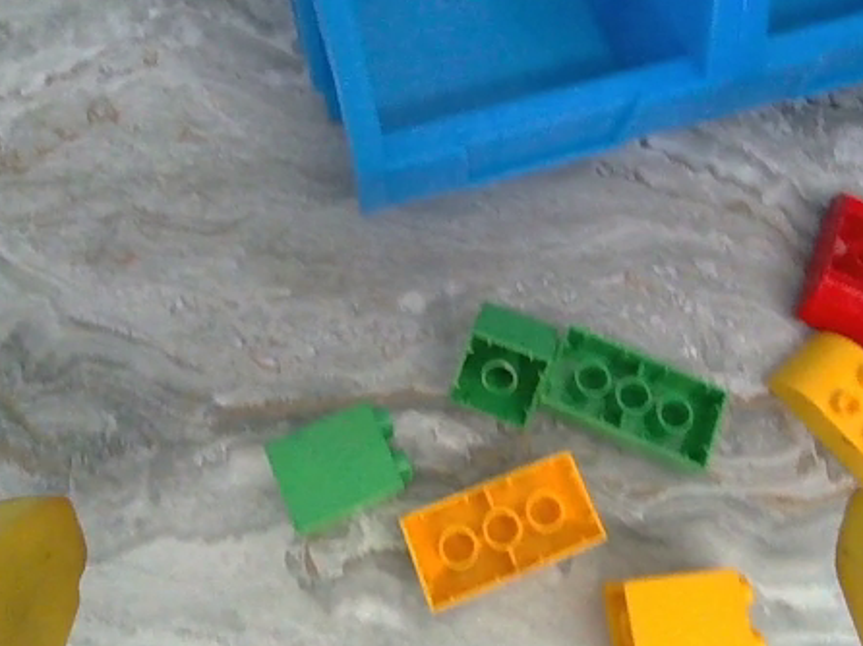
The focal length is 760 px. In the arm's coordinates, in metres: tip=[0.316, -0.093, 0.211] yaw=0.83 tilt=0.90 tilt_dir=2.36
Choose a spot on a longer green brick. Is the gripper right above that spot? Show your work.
Longer green brick: pixel (631, 397)
Spot straight below the gripper: (428, 589)
Offset right in the image ~ 0.075 m
Offset up in the image ~ 0.066 m
Image right, in the arm's axes = (cos(yaw), sin(yaw)) = (cos(0.83), sin(0.83)) = (0.675, 0.738)
Image up, in the arm's axes = (-sin(yaw), cos(yaw)) = (-0.738, 0.675)
Move = offset right * image right + offset up * image up = 0.075 * (0.675, 0.738) + 0.066 * (-0.738, 0.675) = (0.002, 0.100) m
Target = tip + move = (0.316, -0.093) + (0.002, 0.100) = (0.318, 0.007) m
Distance to move = sqrt(0.002**2 + 0.100**2) = 0.100 m
Lined up (within 0.02 m)? 0.100 >= 0.02, so no
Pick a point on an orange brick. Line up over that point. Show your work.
Orange brick: pixel (502, 528)
Spot straight below the gripper: (428, 589)
Offset right in the image ~ 0.025 m
Offset up in the image ~ 0.019 m
Image right, in the arm's axes = (cos(yaw), sin(yaw)) = (cos(0.83), sin(0.83)) = (0.675, 0.738)
Image up, in the arm's axes = (-sin(yaw), cos(yaw)) = (-0.738, 0.675)
Move = offset right * image right + offset up * image up = 0.025 * (0.675, 0.738) + 0.019 * (-0.738, 0.675) = (0.003, 0.031) m
Target = tip + move = (0.316, -0.093) + (0.003, 0.031) = (0.319, -0.062) m
Distance to move = sqrt(0.003**2 + 0.031**2) = 0.031 m
Lined up already (within 0.02 m)? 0.031 >= 0.02, so no
